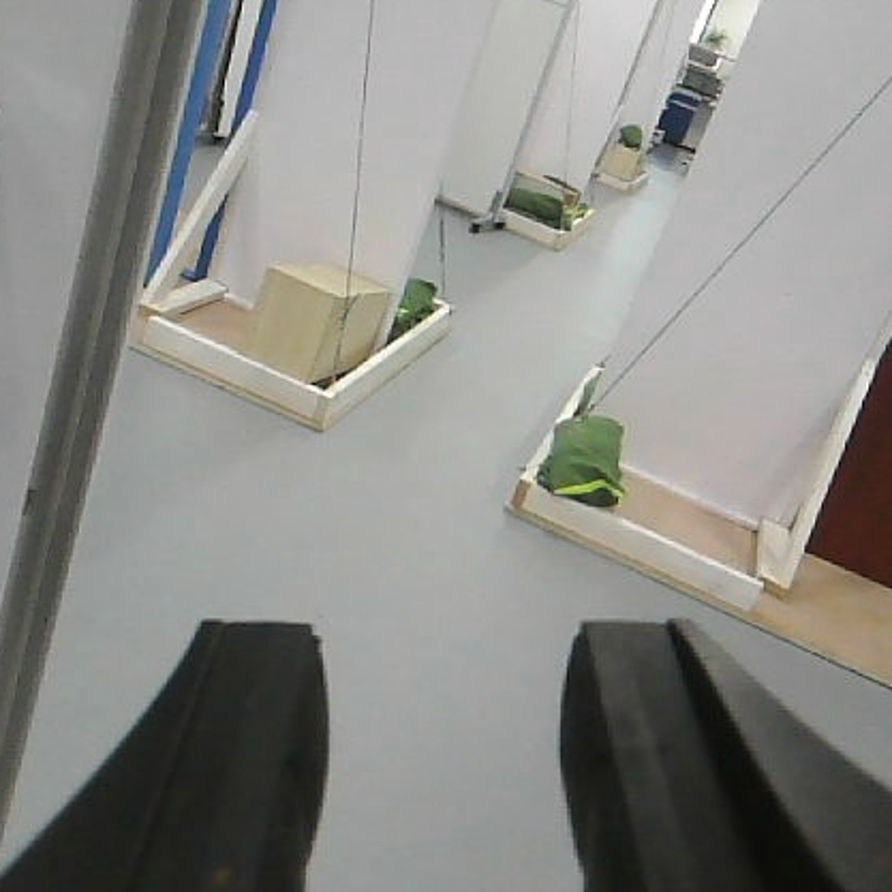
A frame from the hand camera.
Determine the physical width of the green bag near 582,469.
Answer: about 18 centimetres
